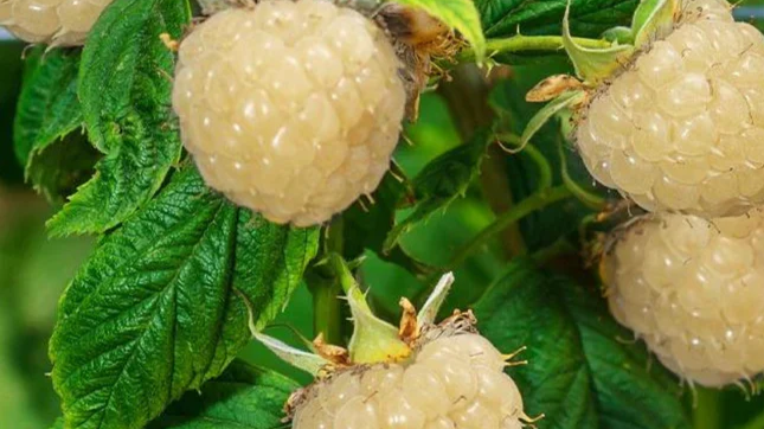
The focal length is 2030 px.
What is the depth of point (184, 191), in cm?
18.0
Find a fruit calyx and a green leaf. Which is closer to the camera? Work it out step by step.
Fruit calyx: pixel (370, 331), depth ≈ 17.6 cm
Green leaf: pixel (547, 397), depth ≈ 20.9 cm
Compare the depths: 17.6 < 20.9
Closer to the camera: fruit calyx
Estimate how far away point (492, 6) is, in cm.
19.5
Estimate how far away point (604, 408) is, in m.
0.214
